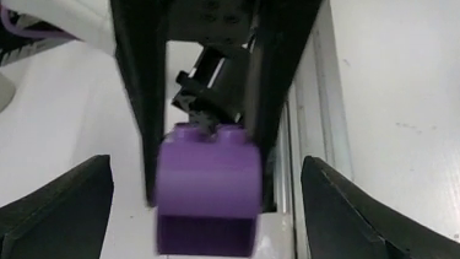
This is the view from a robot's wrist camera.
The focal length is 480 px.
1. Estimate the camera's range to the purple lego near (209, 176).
14.9 centimetres
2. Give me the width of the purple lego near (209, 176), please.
3.2 centimetres
